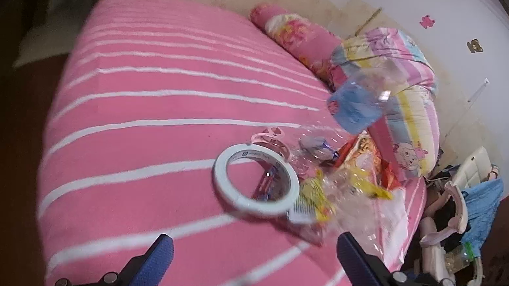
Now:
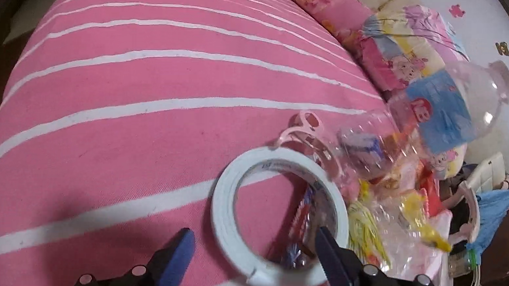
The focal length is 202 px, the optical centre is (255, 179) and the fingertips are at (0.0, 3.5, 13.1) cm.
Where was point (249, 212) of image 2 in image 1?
[236, 177]
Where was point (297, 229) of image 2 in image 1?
[264, 187]
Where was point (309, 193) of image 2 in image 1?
[272, 169]
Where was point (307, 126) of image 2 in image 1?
[271, 133]
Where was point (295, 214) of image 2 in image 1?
[263, 180]
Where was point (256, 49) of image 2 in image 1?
[240, 88]
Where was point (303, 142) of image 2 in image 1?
[269, 142]
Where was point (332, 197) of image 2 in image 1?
[287, 171]
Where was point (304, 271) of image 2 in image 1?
[268, 205]
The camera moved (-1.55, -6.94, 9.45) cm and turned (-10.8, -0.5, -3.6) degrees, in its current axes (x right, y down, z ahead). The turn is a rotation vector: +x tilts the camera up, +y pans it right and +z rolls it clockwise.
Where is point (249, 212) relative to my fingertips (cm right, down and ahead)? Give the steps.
Match in image 1: (236, 177)
Lens distortion: small
With the camera's turn undone = (236, 177) rotated by (10.8, 0.5, 3.6) degrees = (239, 137)
Disparity in y = 137 − 212 = -75 px
Pixels from centre = 137 − 179 = -42 px
Depth = (focal length × move down − pixels from centre × move ahead) ÷ disparity = (202 × (-6.94) − (-42) × 9.45) ÷ (-75) = (-1401.88 − (-396.9)) ÷ (-75) = -1004.98 ÷ (-75) = 13.4 cm
Right of the camera = (x − centre x) × depth ÷ focal length = (249 − 255) × 13.4 ÷ 202 = -0.4 cm
Down from the camera = (y − centre y) × depth ÷ focal length = (212 − 179) × 13.4 ÷ 202 = 2.2 cm
From the fingertips = (right, down, depth) − fingertips = (-0.4, 2.2, 13.4) − (0.0, 3.5, 13.1) = (-0.4, -1.3, 0.3) cm
Is that point where the fingertips would close? maybe
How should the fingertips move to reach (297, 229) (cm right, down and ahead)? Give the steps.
Match in image 1: (264, 187)
Lens distortion: small
With the camera's turn undone = (264, 187) rotated by (10.8, 0.5, 3.6) degrees = (267, 149)
Disparity in y = 149 − 229 = -80 px
Pixels from centre = 149 − 179 = -30 px
Depth = (focal length × move down − pixels from centre × move ahead) ÷ disparity = (202 × (-6.94) − (-30) × 9.45) ÷ (-80) = (-1401.88 − (-283.5)) ÷ (-80) = -1118.38 ÷ (-80) = 14.0 cm
Right of the camera ≈ 3.0 cm
Down from the camera ≈ 3.6 cm
From the fingertips = (right, down, depth) − fingertips = (3.0, 3.6, 14.0) − (0.0, 3.5, 13.1) = (3.0, 0.1, 0.9) cm
Is that point where the fingertips would close? maybe
